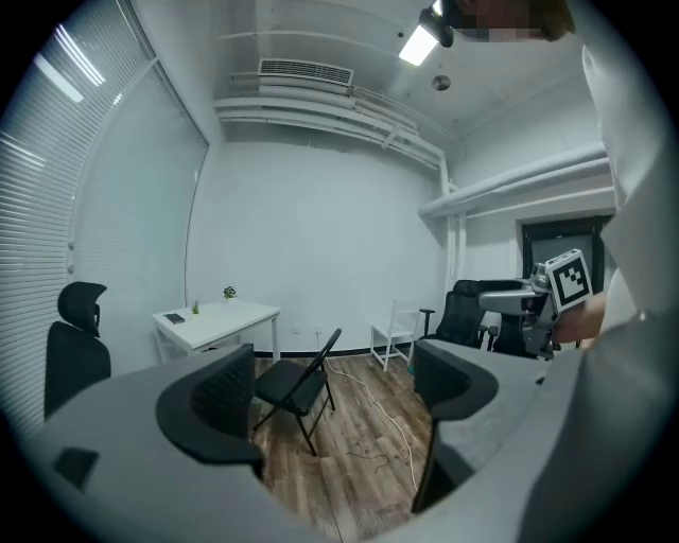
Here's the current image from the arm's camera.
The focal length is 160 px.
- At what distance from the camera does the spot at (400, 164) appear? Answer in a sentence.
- It's about 2.09 metres away.
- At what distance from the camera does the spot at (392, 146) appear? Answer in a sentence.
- It's about 1.71 metres away.
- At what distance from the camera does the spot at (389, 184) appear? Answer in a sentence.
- It's about 2.04 metres away.
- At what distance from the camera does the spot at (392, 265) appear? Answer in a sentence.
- It's about 2.05 metres away.
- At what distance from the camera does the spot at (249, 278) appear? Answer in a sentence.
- It's about 1.65 metres away.
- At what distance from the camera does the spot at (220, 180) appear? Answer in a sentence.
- It's about 1.53 metres away.
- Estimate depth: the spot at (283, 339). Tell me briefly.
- Approximately 1.74 metres.
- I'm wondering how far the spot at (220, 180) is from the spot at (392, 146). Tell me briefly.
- Around 2.18 metres, point to point.
